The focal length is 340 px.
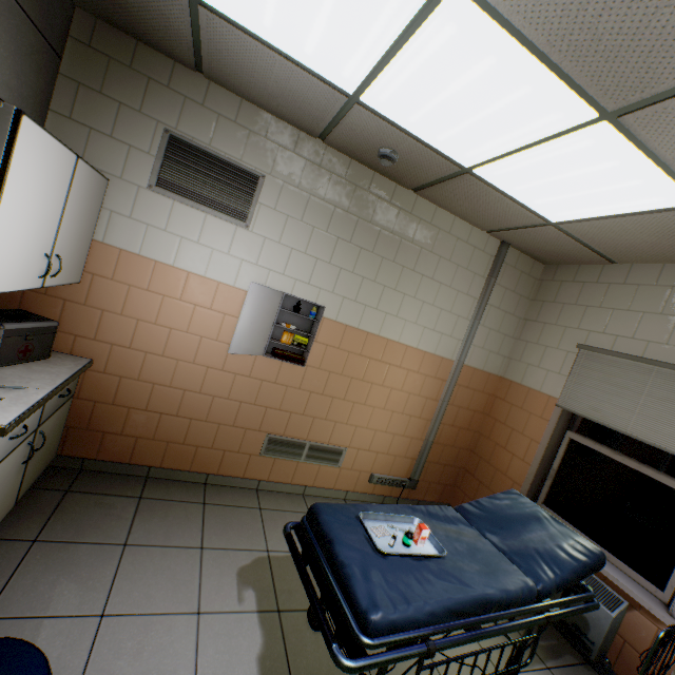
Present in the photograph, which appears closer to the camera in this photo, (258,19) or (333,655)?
(333,655)

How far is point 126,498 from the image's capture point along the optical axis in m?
2.68

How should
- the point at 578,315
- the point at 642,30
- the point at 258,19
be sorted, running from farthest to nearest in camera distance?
1. the point at 578,315
2. the point at 258,19
3. the point at 642,30

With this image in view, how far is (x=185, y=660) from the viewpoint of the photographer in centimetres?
175

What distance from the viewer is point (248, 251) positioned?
2.93 m

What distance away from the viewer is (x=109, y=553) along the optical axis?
7.15 ft

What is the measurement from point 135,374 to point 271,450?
1.42 meters

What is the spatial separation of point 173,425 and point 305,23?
300 centimetres

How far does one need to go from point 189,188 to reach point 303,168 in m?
0.96

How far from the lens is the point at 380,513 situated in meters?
2.12

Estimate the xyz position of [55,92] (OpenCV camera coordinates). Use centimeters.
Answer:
(-193, -168, 231)

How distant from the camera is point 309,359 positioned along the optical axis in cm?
331

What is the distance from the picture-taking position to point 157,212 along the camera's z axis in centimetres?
265

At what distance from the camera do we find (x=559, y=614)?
2.09 m

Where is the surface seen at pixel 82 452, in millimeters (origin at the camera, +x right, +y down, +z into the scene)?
(-2120, 961, 2809)

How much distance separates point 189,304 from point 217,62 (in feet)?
5.74

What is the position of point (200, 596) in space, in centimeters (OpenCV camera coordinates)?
(-85, 162, 211)

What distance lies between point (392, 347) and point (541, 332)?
176cm

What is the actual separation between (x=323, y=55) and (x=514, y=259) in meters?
3.00

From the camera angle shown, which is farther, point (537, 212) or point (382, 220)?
point (382, 220)

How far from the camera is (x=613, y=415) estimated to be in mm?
2936

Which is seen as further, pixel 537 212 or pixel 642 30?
pixel 537 212

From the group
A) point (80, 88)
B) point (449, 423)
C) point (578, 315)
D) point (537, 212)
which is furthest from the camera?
point (449, 423)
